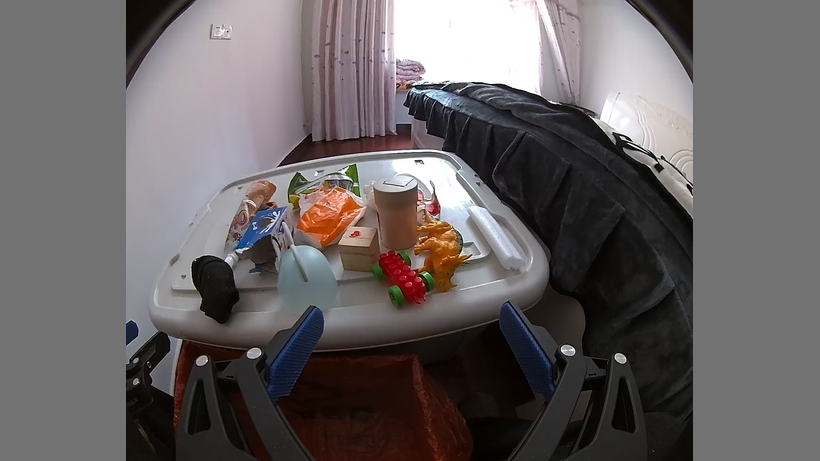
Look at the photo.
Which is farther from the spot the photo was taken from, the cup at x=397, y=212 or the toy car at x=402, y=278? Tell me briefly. The cup, I'd say.
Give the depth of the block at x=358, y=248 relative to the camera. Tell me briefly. I'd estimate 21.6 centimeters.
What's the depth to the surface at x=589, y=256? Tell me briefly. It's about 20.4 centimeters away.
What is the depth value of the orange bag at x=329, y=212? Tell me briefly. The camera is 26.0 centimeters from the orange bag at x=329, y=212.
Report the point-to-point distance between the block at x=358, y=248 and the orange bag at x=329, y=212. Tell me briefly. Best guess: 8.0 centimeters.
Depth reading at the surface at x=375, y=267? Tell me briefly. Maybe 21.6 centimeters.
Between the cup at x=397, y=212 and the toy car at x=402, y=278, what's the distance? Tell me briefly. It comes to 7.6 centimeters.
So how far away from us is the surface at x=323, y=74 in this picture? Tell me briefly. Roughly 136.1 centimeters.
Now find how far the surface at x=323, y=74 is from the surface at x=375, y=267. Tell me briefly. That's roughly 206.0 centimeters.
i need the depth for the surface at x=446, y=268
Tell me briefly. Roughly 21.0 centimeters from the viewpoint.
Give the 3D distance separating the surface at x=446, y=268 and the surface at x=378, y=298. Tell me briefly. My estimate is 7.4 centimeters.
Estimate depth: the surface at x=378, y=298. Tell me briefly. Approximately 21.3 centimeters.
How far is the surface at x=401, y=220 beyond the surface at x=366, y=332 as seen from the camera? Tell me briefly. The surface at x=401, y=220 is farther by 5.6 centimeters.
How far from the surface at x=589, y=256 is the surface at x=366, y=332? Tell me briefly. It's about 26.9 centimeters.
